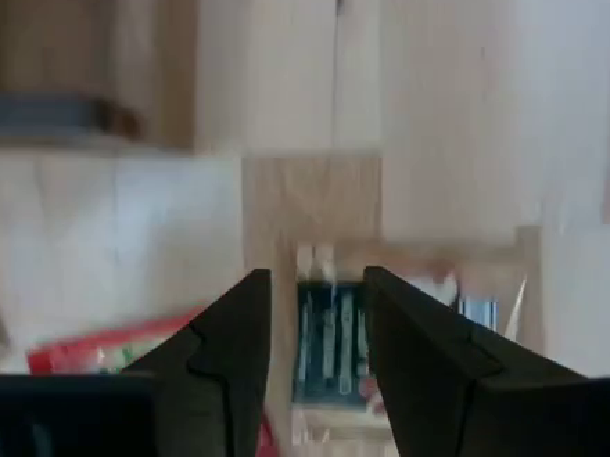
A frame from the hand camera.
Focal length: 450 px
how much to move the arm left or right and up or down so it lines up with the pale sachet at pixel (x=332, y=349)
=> 0.3 inches to the right and 1.5 inches down, roughly.
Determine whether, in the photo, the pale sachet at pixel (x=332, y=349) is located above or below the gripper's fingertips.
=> The pale sachet at pixel (x=332, y=349) appears below the gripper's fingertips in the photo.
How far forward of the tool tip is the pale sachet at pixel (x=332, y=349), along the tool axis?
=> About 1.1 inches.
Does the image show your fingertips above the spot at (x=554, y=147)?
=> No.
